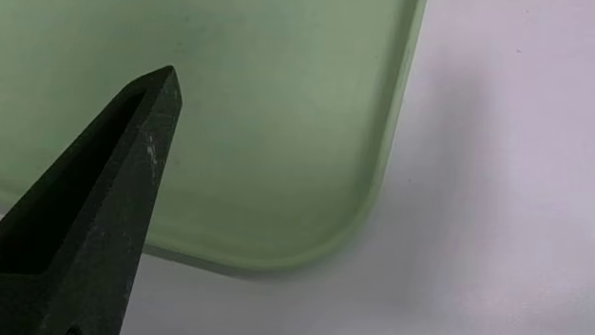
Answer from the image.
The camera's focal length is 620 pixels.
What's the z-distance of the spot at <193, 154> from the camera? Tell me briefly.
Answer:
The depth of the spot at <193, 154> is 8 inches.
What is the depth value of the spot at <331, 189>? Answer in a sentence.
Answer:
The distance from the camera to the spot at <331, 189> is 8 inches.
I need the actual distance from the spot at <105, 306> to the spot at <350, 253>, not the on-screen one. Answer in a sentence.
Answer:
Going straight from the spot at <105, 306> to the spot at <350, 253> covers 4 inches.
The spot at <331, 189> and the spot at <193, 154>: distance? Answer in a sentence.
Answer:
Measured point to point, the spot at <331, 189> and the spot at <193, 154> are 2 inches apart.
i need the depth for the spot at <105, 306>
Answer in a sentence.
Answer:
As far as I can tell, the spot at <105, 306> is 4 inches from the camera.
Tell me the distance between the camera and the spot at <339, 167>. Answer in a sentence.
Answer:
As far as I can tell, the spot at <339, 167> is 8 inches from the camera.
The spot at <569, 217> — depth? Answer in a sentence.
Answer:
The distance between the lens and the spot at <569, 217> is 8 inches.
